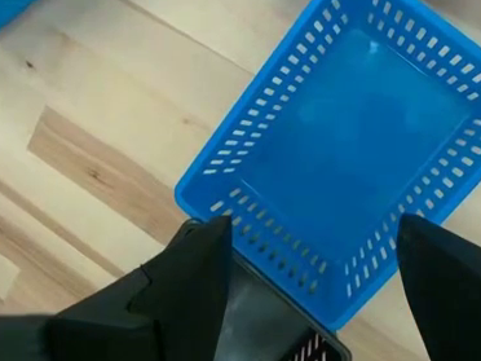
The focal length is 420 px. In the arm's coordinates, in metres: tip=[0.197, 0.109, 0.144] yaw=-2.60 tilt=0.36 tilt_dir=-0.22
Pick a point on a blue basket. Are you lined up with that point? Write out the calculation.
Blue basket: pixel (380, 114)
Spot straight below the gripper: (361, 162)
Error right in the image ≈ 0.011 m
Error up in the image ≈ 0.030 m
Image right, in the arm's axes = (cos(yaw), sin(yaw)) = (cos(-2.60), sin(-2.60)) = (-0.857, -0.516)
Image up, in the arm's axes = (-sin(yaw), cos(yaw)) = (0.516, -0.857)
Move = error right × image right + error up × image up = 0.011 × (-0.857, -0.516) + 0.030 × (0.516, -0.857) = (0.006, -0.031) m
Target = tip + move = (0.197, 0.109) + (0.006, -0.031) = (0.203, 0.078) m
Distance to move = √(0.006² + (-0.031)²) = 0.032 m
Lined up (within 0.02 m)? 0.032 ≥ 0.02, so no
